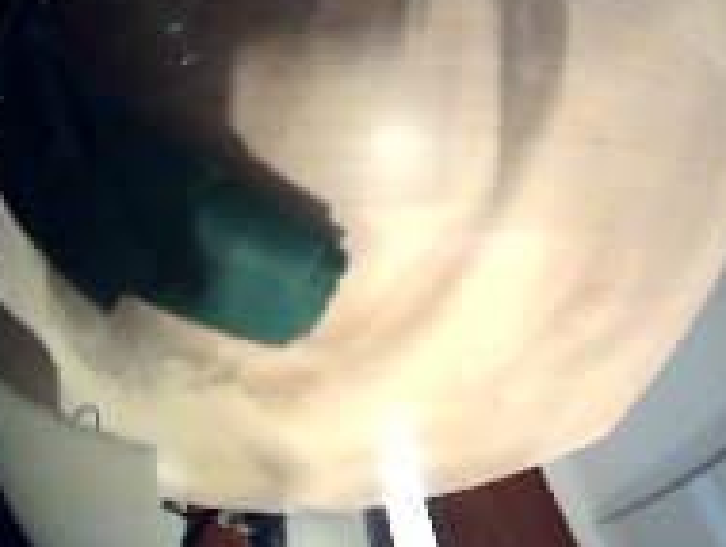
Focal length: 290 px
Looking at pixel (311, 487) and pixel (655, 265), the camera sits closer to pixel (655, 265).
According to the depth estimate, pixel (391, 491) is 20.6cm from the camera.
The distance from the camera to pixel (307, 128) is 6.1cm.
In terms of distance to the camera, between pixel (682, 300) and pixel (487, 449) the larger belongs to pixel (487, 449).
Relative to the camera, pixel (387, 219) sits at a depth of 7.3cm.
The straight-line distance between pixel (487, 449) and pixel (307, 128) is 21.3cm.
